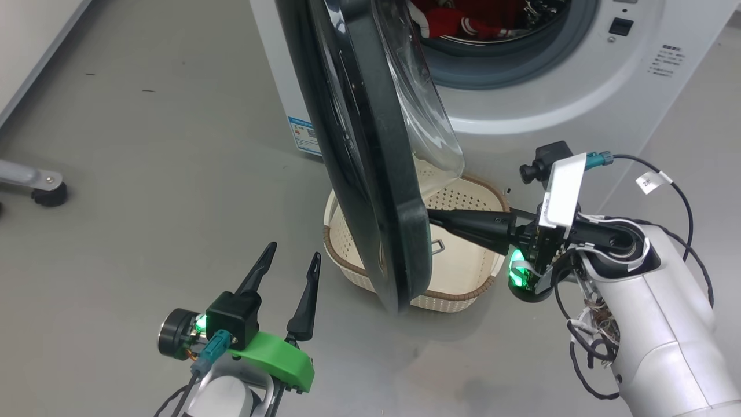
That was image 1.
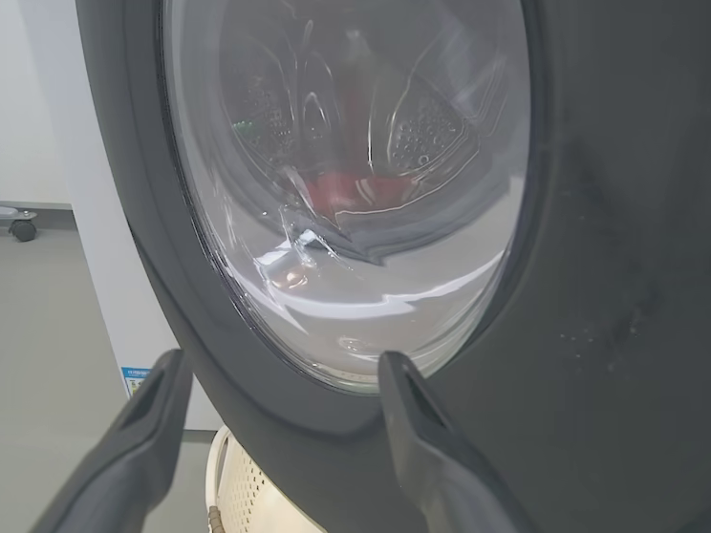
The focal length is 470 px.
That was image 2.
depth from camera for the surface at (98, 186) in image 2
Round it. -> Roughly 40 cm
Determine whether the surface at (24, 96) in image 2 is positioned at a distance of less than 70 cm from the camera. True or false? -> False
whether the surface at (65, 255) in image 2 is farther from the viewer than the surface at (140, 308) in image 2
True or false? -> True
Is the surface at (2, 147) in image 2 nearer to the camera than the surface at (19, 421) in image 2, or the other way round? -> The surface at (19, 421) in image 2
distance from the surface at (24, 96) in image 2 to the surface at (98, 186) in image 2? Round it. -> Roughly 75 cm
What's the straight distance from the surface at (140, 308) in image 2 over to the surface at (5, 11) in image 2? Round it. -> Roughly 78 cm
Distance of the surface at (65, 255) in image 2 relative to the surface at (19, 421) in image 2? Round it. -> Roughly 52 cm
